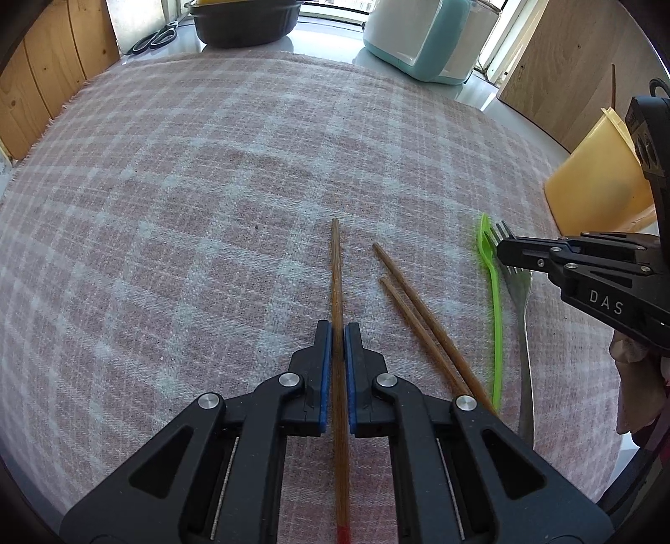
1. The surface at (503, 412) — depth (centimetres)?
12.3
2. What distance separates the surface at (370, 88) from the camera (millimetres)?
222
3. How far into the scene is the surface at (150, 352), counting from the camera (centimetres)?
10.5
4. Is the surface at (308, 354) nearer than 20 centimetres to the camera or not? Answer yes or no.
Yes.
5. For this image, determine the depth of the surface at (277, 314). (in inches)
5.0
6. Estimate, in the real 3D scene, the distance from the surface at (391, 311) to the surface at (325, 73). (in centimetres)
25.0
